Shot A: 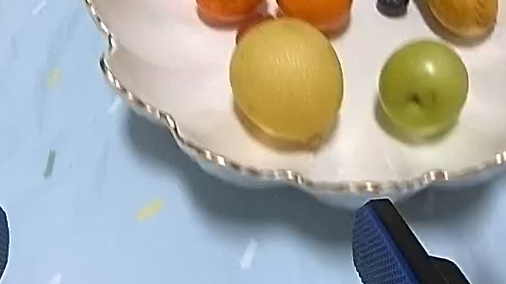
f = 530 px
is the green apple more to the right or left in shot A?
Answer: Right.
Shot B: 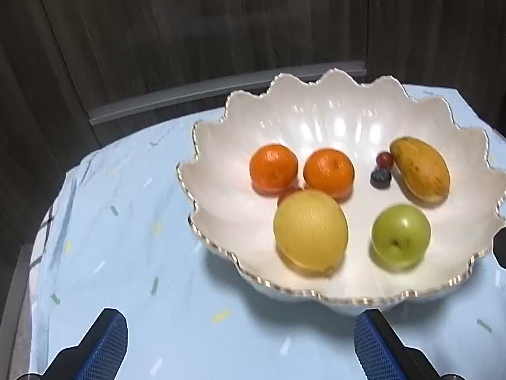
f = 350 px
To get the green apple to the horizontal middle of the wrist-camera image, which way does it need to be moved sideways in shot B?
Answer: Left.
